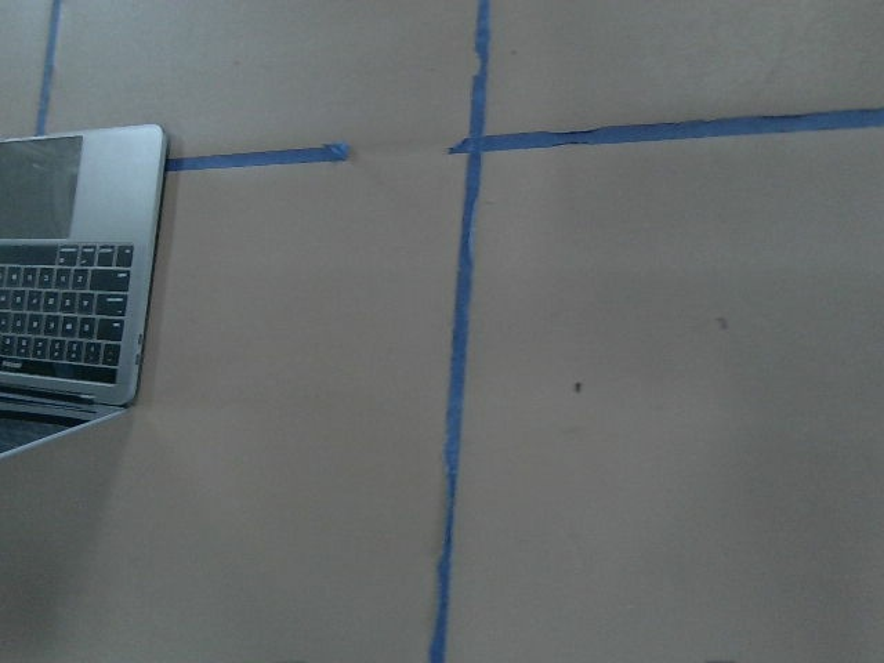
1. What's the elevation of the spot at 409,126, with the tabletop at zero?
0.0 centimeters.
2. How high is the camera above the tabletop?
36.1 centimeters.
